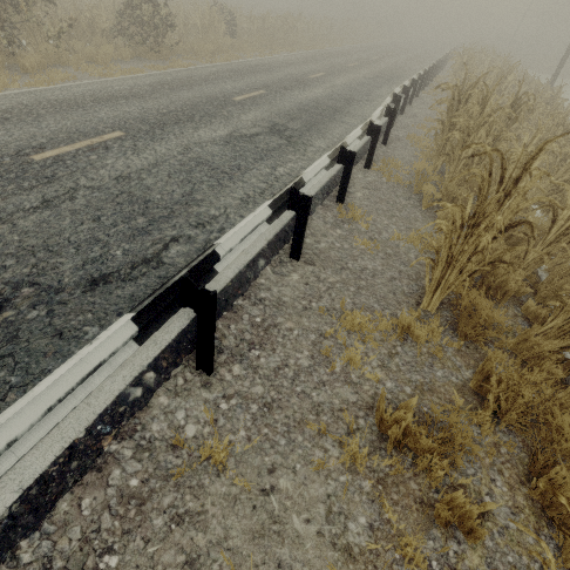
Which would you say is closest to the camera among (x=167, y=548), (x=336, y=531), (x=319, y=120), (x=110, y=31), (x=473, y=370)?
(x=167, y=548)

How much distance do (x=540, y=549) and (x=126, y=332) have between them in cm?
310

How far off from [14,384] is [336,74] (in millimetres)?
16661

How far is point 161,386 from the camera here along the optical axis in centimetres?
310

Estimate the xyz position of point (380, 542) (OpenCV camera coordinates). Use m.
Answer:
(0.61, 1.63, 2.52)

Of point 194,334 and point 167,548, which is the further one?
point 194,334

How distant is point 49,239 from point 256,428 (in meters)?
2.98

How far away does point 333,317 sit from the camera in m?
4.05

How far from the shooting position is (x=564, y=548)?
8.81ft

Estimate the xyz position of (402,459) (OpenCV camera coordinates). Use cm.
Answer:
(90, 132, 297)

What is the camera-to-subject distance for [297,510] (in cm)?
259

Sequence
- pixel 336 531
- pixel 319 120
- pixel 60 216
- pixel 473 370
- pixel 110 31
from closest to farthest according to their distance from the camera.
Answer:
pixel 336 531, pixel 473 370, pixel 60 216, pixel 319 120, pixel 110 31

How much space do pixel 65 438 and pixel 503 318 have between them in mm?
3832

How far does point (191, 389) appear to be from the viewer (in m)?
3.13

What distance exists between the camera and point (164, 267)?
13.2 feet

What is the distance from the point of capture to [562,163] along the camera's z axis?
8335 mm

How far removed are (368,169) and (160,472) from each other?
268 inches

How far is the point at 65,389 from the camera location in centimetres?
205

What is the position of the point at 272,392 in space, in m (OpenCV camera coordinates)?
(-0.10, 0.90, 3.26)

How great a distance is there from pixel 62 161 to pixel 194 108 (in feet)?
13.2

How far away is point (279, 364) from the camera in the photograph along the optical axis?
350 centimetres

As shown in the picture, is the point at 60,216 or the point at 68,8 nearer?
the point at 60,216

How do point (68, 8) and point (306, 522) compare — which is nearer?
point (306, 522)
